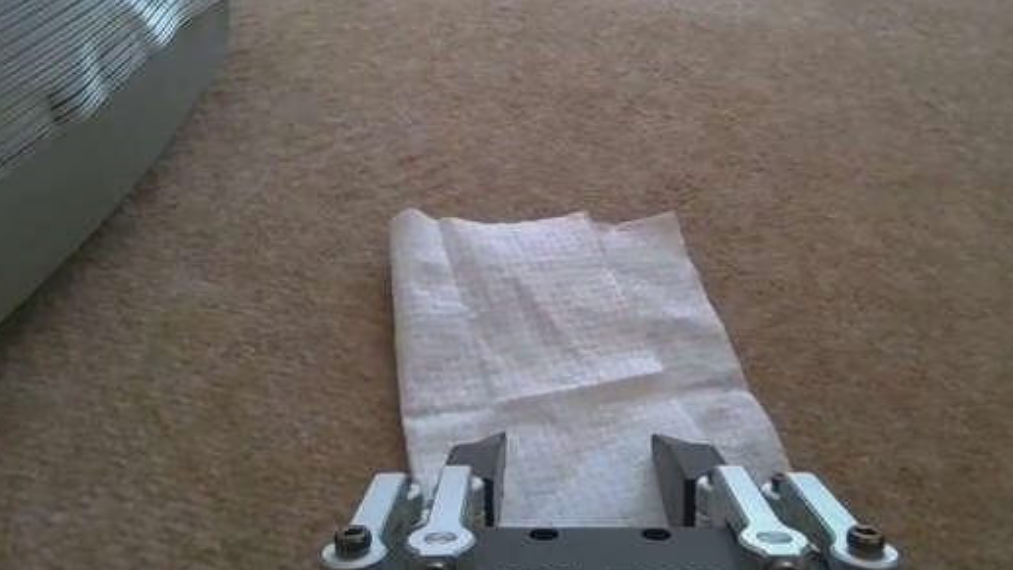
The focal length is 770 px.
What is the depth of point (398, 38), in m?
0.43
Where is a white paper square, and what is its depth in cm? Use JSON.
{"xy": [563, 345], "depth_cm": 26.5}
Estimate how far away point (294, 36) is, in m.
0.42
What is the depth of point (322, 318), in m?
0.27
